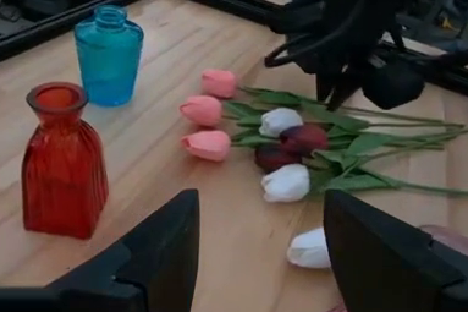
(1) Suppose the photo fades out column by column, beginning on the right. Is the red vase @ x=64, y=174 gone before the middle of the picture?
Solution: No
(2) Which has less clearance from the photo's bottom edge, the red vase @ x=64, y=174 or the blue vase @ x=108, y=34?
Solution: The red vase
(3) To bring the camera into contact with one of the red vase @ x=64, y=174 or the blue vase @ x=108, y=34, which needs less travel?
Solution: The red vase
